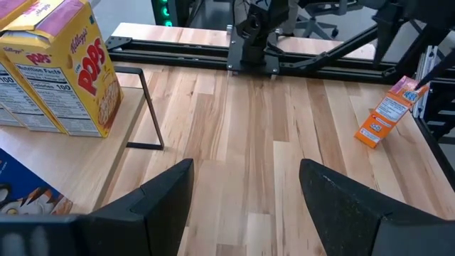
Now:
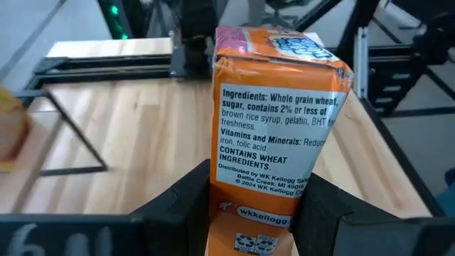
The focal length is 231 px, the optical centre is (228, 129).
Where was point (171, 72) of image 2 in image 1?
[228, 66]
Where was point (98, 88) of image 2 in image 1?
[157, 71]
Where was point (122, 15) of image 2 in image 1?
[171, 1]
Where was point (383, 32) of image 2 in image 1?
hidden
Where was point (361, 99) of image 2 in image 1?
[416, 118]
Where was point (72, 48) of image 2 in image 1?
[135, 29]
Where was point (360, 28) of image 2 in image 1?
[429, 47]
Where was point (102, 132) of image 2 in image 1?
[160, 113]
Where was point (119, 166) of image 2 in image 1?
[175, 148]
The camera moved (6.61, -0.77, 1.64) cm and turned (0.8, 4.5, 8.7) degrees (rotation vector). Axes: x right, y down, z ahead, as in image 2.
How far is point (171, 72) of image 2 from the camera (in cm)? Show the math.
Match in image 1: (228, 66)
Lens distortion: small
Without the rotation = (228, 66) rotated by (-0.8, -4.5, -8.7) degrees = (201, 71)
Parallax in x = 201 - 171 = 30 px
Pixels from centre = 201 - 228 = -27 px
Depth = (focal length * move right - pixels from centre * move ahead) / parallax = (231 * 6.61 - (-27) * 1.64) / 30 = (1526.91 - (-44.28)) / 30 = 1571.19 / 30 = 52.4 cm
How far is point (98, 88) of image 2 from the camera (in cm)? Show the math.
Match in image 1: (157, 71)
Lens distortion: small
Without the rotation = (157, 71) rotated by (-0.8, -4.5, -8.7) degrees = (129, 86)
Parallax in x = 129 - 98 = 31 px
Pixels from centre = 129 - 228 = -99 px
Depth = (focal length * move right - pixels from centre * move ahead) / parallax = (231 * 6.61 - (-99) * 1.64) / 31 = (1526.91 - (-162.36)) / 31 = 1689.27 / 31 = 54.5 cm
